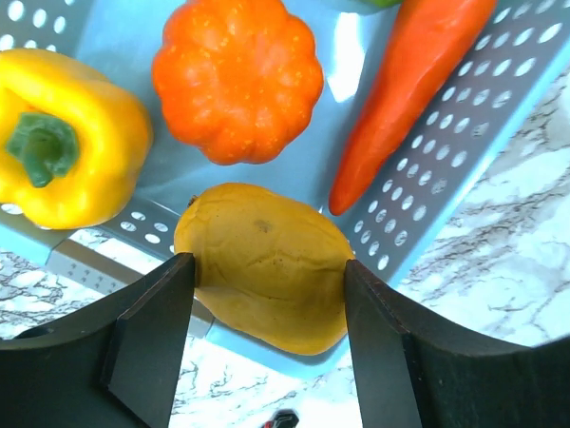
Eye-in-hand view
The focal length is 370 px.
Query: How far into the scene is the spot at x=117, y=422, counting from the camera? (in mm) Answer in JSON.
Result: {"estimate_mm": 78}
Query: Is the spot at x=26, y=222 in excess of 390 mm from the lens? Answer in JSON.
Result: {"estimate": false}
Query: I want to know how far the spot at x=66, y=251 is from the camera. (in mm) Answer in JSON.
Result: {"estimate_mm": 165}
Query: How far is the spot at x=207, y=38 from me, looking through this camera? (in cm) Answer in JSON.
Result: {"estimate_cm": 15.4}
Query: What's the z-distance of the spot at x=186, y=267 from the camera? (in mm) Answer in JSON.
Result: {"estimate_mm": 132}
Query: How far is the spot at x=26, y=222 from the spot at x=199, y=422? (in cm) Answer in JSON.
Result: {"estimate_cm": 22.7}
